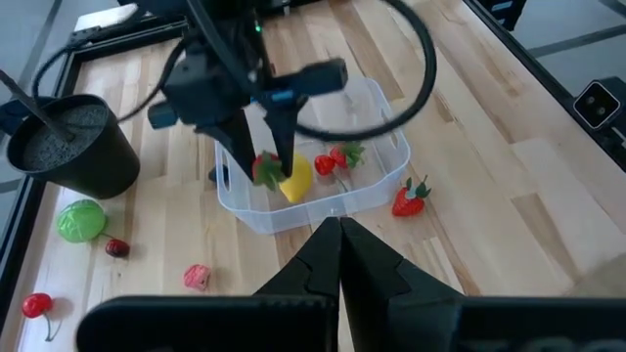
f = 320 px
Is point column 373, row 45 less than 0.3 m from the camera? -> Nope
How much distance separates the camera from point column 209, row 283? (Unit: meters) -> 0.338 m
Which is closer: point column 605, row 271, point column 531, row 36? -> Point column 605, row 271
